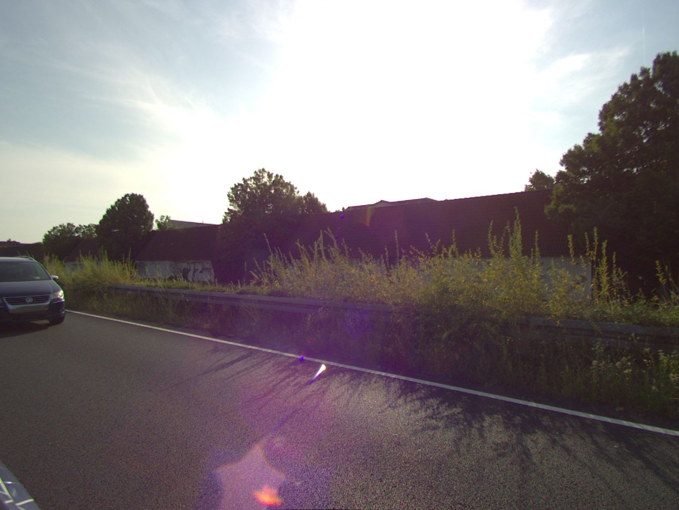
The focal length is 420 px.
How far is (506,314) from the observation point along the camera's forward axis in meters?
5.80

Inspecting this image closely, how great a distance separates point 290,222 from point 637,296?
111 feet

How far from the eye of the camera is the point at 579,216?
66.3 ft

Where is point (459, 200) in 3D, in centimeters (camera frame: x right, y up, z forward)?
(841, 373, 3011)

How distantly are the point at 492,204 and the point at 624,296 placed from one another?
23875 mm

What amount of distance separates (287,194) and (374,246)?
37.1 feet

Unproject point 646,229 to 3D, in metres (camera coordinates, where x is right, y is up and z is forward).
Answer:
(13.03, 1.06, 18.41)

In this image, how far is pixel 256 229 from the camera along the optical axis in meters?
37.3

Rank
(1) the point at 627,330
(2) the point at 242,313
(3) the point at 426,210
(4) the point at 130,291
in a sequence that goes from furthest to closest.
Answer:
1. (3) the point at 426,210
2. (4) the point at 130,291
3. (2) the point at 242,313
4. (1) the point at 627,330

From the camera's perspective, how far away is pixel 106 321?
10.3 m

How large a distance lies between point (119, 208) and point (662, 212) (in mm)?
59182

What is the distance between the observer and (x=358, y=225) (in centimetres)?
3468

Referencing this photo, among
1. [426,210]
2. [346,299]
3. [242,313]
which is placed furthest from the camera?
[426,210]

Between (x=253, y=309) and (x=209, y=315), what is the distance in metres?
1.88

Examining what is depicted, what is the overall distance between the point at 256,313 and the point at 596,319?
679cm

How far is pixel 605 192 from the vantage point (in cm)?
2024

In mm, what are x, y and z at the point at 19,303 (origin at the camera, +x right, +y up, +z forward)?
(-8222, -1213, 10621)

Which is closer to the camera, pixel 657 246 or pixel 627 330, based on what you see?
pixel 627 330

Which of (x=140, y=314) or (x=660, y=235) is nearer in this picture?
(x=140, y=314)

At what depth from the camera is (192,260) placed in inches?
1872

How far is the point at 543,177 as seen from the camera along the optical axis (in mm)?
48997

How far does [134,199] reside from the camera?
5920 cm

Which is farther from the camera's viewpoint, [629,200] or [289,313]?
[629,200]
